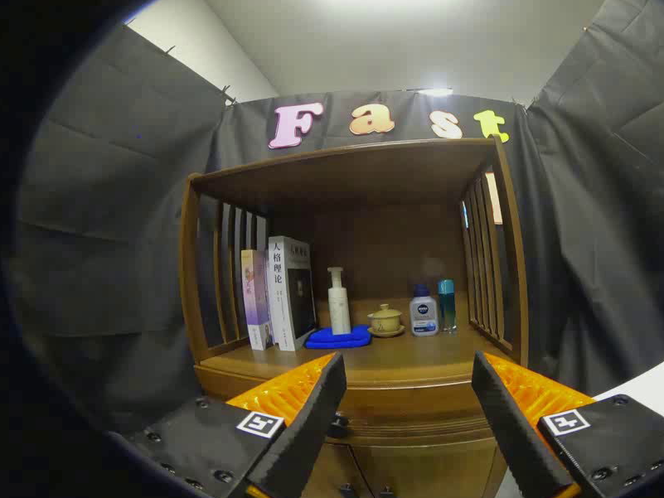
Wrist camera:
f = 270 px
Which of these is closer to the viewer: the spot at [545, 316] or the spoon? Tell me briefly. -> I can't answer that: there isn't a spoon in the photo.
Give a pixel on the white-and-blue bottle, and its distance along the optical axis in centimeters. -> [424, 311], 54 cm
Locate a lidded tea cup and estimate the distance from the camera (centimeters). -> [385, 321], 56 cm
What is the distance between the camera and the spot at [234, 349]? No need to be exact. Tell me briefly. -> The depth is 52 cm.
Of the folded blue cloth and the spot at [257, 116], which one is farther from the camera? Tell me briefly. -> The spot at [257, 116].
